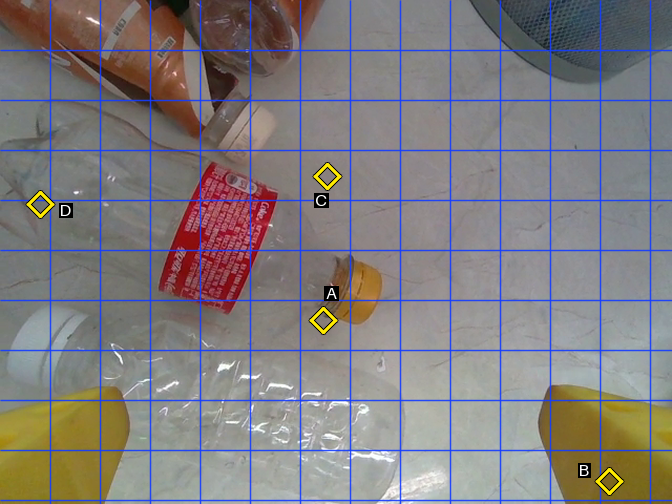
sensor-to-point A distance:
22.7 cm.
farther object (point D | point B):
Point D.
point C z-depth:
24.6 cm.
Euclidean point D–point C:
14.5 cm.
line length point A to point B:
16.4 cm.
